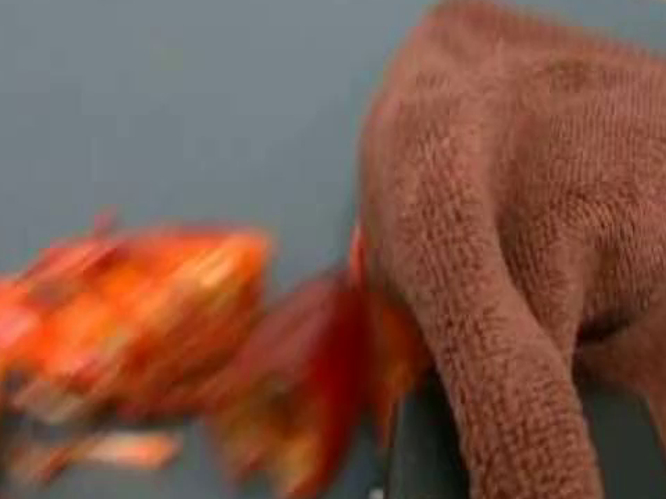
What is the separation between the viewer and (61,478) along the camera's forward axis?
135 mm

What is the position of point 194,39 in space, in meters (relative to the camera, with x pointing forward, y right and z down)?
(0.248, -0.045, -0.052)

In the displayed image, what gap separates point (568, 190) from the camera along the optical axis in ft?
0.433

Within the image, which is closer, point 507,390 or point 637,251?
point 507,390

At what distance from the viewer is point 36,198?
191mm

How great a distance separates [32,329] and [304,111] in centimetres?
10.3

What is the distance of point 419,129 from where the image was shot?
0.421 feet

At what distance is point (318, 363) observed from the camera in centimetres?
14.2

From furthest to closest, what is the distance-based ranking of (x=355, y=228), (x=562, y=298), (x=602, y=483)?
(x=355, y=228)
(x=562, y=298)
(x=602, y=483)

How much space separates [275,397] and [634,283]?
0.248ft

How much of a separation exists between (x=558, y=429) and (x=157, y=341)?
0.080 m

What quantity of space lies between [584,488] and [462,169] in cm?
4.8

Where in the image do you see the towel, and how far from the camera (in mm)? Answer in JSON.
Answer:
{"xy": [616, 223], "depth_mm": 130}

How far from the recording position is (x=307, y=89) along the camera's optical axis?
0.747ft

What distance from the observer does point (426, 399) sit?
0.376ft

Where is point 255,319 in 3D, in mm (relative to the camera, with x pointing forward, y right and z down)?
(155, -16, 12)

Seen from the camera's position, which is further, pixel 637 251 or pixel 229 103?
pixel 229 103

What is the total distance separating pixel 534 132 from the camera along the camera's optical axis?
0.138 meters
